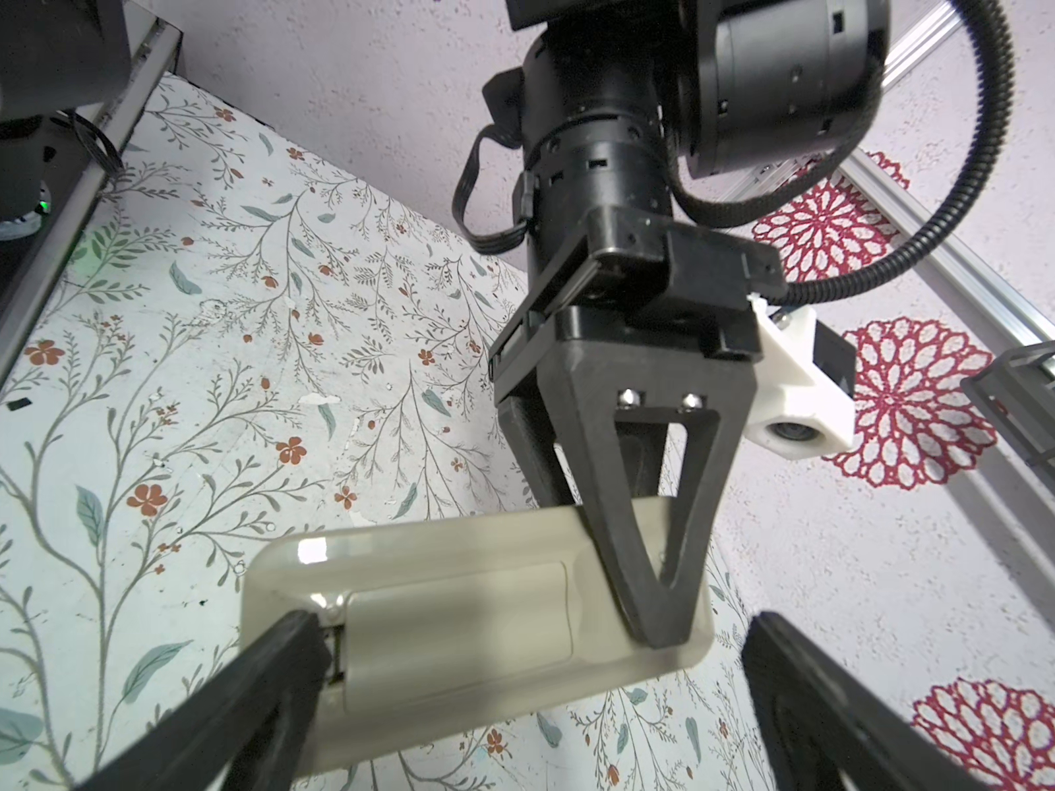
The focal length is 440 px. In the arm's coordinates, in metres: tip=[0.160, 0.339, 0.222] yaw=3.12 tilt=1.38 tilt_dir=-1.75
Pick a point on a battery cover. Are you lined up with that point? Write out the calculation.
Battery cover: at (455, 627)
Where the gripper would land if it went straight down: (469, 670)
Offset right in the picture: about -0.006 m
Offset up in the picture: about 0.007 m
Picture right, in the arm's axes = (cos(yaw), sin(yaw)) = (cos(3.12), sin(3.12)) = (-1.000, 0.022)
Picture up, in the arm's axes = (-sin(yaw), cos(yaw)) = (-0.022, -1.000)
Move = offset right * picture right + offset up * picture up = -0.006 * (-1.000, 0.022) + 0.007 * (-0.022, -1.000) = (0.006, -0.007) m
Goal = tip + move = (0.160, 0.339) + (0.006, -0.007) = (0.166, 0.332) m
Distance to move = sqrt(0.006^2 + (-0.007)^2) = 0.009 m
Lined up (within 0.02 m)? 0.009 < 0.02, so yes
